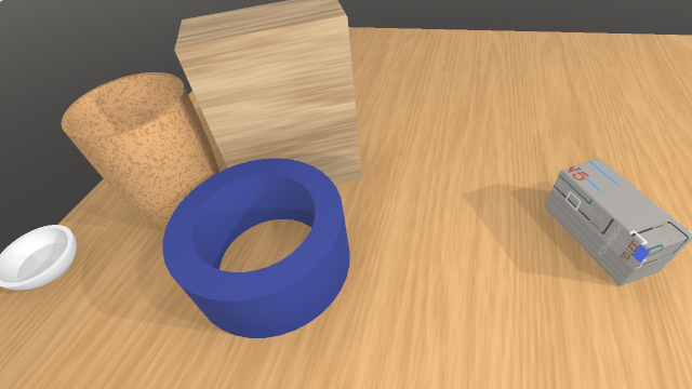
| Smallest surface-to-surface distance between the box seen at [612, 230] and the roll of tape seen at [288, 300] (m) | 0.145 |
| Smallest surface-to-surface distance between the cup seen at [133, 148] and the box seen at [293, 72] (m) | 0.011 |
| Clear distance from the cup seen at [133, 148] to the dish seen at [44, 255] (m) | 0.045 |
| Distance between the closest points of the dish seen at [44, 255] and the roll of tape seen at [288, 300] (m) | 0.092 |
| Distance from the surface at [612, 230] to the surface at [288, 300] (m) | 0.191 |
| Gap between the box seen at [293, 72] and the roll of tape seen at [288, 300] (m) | 0.006 |
